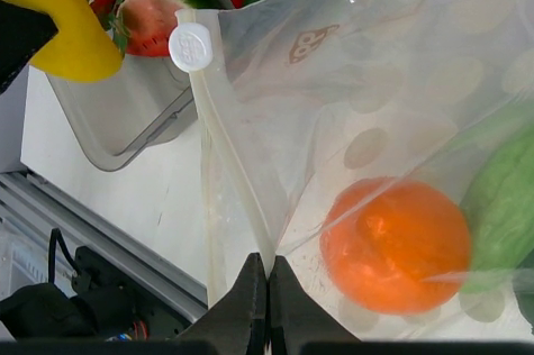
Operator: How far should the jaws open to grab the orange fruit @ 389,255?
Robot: 8.2 centimeters
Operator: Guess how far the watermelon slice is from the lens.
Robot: 40.8 centimeters
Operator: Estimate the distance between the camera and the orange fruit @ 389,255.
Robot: 23.8 centimeters
